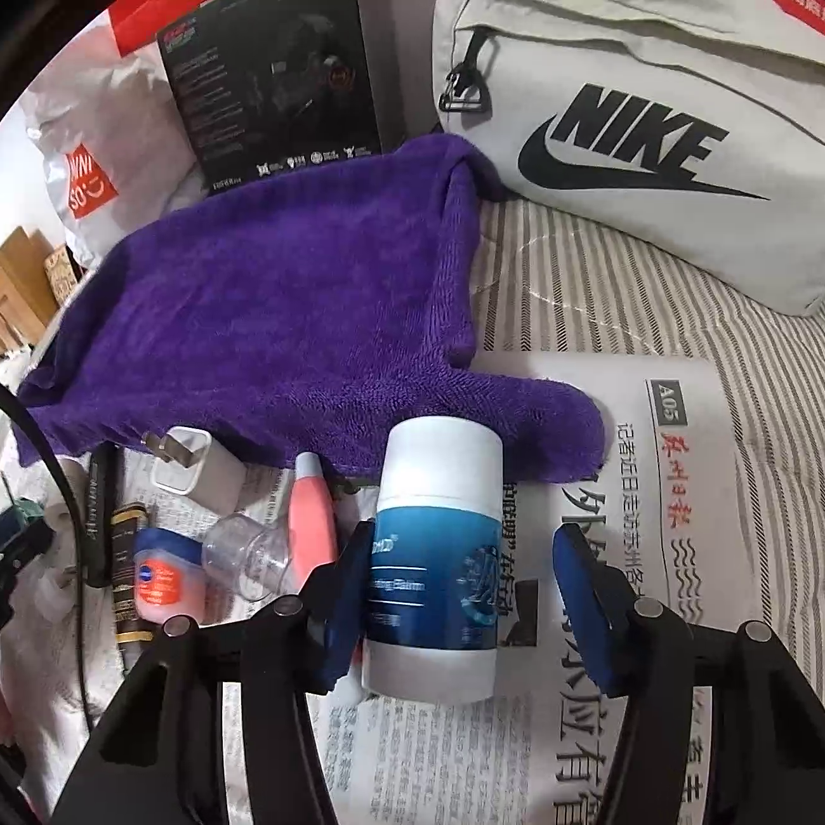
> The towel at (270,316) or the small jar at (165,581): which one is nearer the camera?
the small jar
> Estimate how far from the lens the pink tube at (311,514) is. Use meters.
0.120 m
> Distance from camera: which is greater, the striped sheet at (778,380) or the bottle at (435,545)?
the striped sheet
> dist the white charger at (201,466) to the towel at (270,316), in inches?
4.0 in
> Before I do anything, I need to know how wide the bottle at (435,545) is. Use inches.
1.3 in
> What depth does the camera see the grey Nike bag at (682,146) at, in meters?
0.139 m
